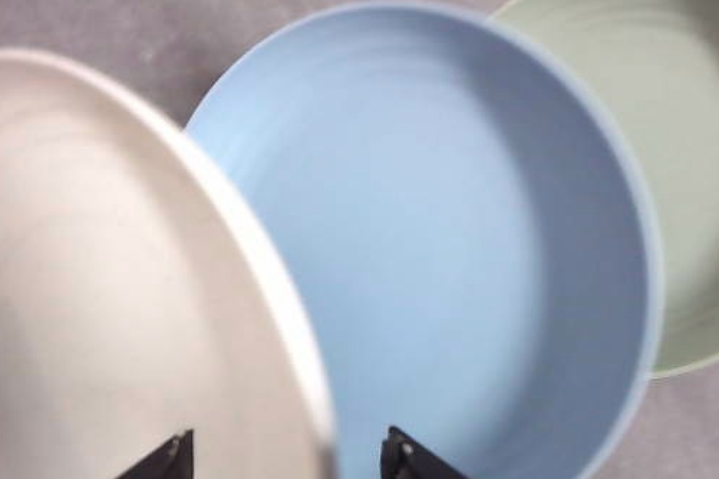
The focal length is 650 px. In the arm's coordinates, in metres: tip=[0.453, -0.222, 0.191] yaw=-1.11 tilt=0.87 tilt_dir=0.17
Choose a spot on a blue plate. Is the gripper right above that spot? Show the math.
Blue plate: pixel (451, 263)
Spot straight below the gripper: (260, 474)
Offset right in the image ≈ 0.085 m
Offset up in the image ≈ 0.094 m
Image right, in the arm's axes = (cos(yaw), sin(yaw)) = (cos(-1.11), sin(-1.11)) = (0.445, -0.896)
Image up, in the arm's axes = (-sin(yaw), cos(yaw)) = (0.896, 0.445)
Move = offset right × image right + offset up × image up = 0.085 × (0.445, -0.896) + 0.094 × (0.896, 0.445) = (0.122, -0.034) m
Goal = tip + move = (0.453, -0.222) + (0.122, -0.034) = (0.575, -0.256) m
Length of the move = √(0.122² + (-0.034)²) = 0.127 m
Lined up (within 0.02 m)? 0.127 ≥ 0.02, so no
